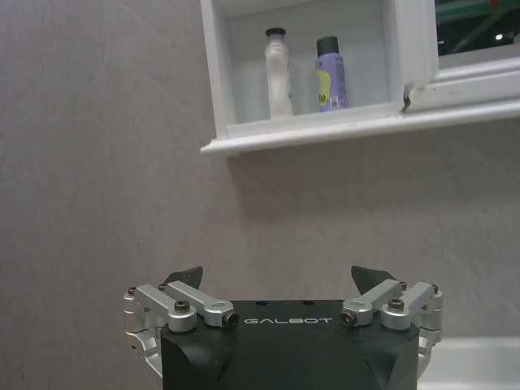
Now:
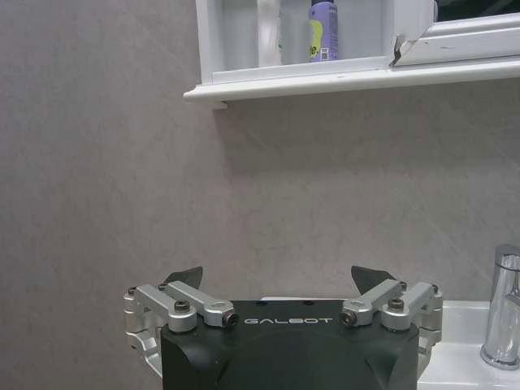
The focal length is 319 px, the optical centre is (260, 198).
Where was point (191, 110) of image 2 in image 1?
[205, 159]
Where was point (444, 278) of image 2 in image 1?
[472, 313]
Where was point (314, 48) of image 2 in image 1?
[324, 97]
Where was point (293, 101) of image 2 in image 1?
[305, 146]
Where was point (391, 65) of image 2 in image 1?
[401, 111]
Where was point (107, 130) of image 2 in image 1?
[123, 182]
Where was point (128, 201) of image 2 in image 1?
[146, 251]
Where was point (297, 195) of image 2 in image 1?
[315, 237]
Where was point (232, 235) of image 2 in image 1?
[251, 280]
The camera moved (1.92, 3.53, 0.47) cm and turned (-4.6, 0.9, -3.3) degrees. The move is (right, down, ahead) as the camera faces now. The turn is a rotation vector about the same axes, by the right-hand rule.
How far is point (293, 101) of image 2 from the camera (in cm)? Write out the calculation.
Match in image 1: (305, 146)
Lens distortion: small
Corrected for the turn = (305, 146) rotated by (4.6, -0.9, 3.3) degrees = (304, 122)
Parallax in y = 122 - 101 = 21 px
Pixels from centre = 122 - 198 = -76 px
Depth = (focal length * move down - pixels from centre * move ahead) / parallax = (319 * 3.53 - (-76) * 0.47) / 21 = (1126.07 - (-35.72)) / 21 = 1161.79 / 21 = 55.3 cm
